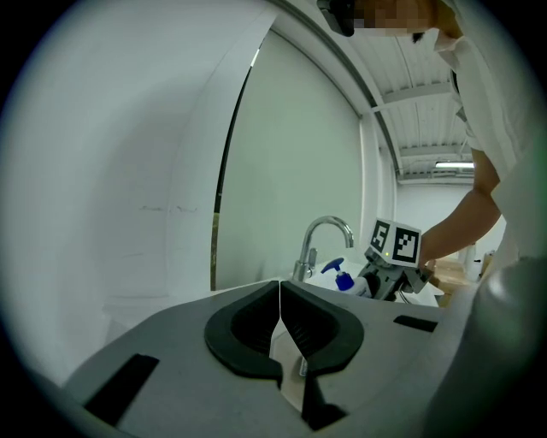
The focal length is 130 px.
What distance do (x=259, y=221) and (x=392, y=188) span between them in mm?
3202

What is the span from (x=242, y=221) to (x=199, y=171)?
9.97 inches

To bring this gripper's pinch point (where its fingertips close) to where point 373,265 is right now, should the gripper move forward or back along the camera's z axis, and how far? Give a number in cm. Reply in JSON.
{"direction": "forward", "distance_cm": 10.9}

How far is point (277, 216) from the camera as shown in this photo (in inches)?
22.60

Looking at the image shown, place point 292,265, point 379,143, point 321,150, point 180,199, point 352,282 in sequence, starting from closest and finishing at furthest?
point 352,282, point 180,199, point 292,265, point 321,150, point 379,143

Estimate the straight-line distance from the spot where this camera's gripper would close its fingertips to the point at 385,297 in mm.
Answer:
198

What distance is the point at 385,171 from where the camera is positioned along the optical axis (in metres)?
1.854

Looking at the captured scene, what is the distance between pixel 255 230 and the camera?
20.17 inches

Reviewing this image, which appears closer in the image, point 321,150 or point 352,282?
point 352,282

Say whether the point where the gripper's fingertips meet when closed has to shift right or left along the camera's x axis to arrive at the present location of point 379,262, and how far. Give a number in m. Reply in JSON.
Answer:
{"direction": "right", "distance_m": 0.188}

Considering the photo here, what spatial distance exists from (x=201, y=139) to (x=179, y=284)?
1.097ft

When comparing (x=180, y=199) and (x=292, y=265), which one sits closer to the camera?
(x=180, y=199)

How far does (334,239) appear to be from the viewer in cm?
94.2

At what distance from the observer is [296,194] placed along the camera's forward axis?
640 millimetres

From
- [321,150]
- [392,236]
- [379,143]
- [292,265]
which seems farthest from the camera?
[379,143]

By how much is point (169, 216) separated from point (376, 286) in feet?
1.406

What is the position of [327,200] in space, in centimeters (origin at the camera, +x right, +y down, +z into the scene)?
(34.8, -11.8, 83.0)

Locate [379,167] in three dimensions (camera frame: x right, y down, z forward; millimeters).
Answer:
(1245, -612, 1245)

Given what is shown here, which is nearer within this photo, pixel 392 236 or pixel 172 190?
pixel 392 236

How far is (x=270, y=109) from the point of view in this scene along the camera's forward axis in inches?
20.21

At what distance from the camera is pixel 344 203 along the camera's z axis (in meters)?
1.002

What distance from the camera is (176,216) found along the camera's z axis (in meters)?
0.230

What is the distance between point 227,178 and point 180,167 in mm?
209

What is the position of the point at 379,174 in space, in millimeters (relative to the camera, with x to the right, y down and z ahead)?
(1196, -513, 1226)

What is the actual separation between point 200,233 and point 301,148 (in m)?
0.645

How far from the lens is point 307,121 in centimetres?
67.5

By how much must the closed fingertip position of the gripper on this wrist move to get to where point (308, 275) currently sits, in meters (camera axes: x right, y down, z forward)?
(0.100, 0.137, 0.297)
